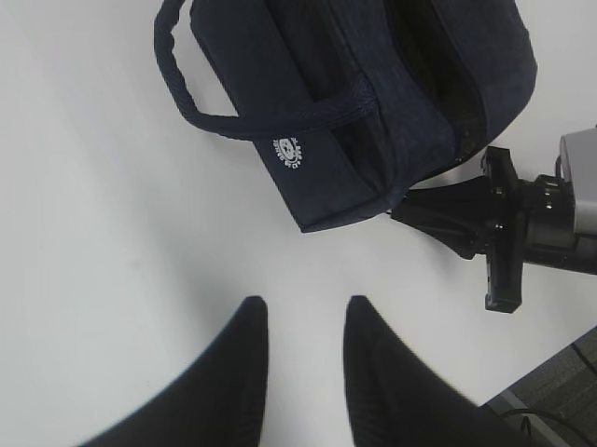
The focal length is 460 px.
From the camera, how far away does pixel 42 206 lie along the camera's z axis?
373 mm

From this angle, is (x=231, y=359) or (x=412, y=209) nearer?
(x=231, y=359)

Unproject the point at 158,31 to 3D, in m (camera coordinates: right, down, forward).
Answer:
(-0.082, -0.104, 0.271)

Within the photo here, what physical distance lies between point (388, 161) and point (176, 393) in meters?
0.200

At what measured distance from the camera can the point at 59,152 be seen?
0.381 m

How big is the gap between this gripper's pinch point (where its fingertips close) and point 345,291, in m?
0.304

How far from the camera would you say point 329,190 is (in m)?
0.334

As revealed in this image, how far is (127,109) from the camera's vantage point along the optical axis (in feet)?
1.301

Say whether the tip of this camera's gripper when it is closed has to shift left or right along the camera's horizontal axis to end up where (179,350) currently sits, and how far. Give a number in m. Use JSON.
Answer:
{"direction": "left", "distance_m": 0.101}

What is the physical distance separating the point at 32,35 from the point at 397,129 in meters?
0.326

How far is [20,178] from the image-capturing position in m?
0.372

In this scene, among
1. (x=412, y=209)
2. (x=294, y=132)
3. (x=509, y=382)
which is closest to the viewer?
(x=294, y=132)

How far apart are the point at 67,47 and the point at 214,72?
12.2cm

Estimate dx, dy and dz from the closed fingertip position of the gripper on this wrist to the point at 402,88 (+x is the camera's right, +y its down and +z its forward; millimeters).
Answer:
(55, -99, 134)

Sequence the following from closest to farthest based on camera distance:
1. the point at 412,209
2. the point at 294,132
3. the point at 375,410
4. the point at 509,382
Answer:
the point at 375,410
the point at 294,132
the point at 412,209
the point at 509,382

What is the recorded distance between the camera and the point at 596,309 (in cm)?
47.1

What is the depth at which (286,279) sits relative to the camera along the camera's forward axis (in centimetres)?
40.8

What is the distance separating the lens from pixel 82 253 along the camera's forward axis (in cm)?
37.5

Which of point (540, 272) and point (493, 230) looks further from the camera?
point (540, 272)

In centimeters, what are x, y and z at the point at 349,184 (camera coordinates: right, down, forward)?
(3.4, -1.6, 31.2)

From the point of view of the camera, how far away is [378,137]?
0.249m

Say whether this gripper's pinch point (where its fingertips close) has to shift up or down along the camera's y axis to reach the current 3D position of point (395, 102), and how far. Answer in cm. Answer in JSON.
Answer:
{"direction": "up", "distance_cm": 8.9}

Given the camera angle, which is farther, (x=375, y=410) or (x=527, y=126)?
(x=527, y=126)

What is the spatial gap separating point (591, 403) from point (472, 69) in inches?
57.57

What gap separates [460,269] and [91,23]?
0.402m

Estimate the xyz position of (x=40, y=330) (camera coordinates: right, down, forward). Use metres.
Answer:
(-0.202, 0.095, 0.362)

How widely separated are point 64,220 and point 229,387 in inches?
13.69
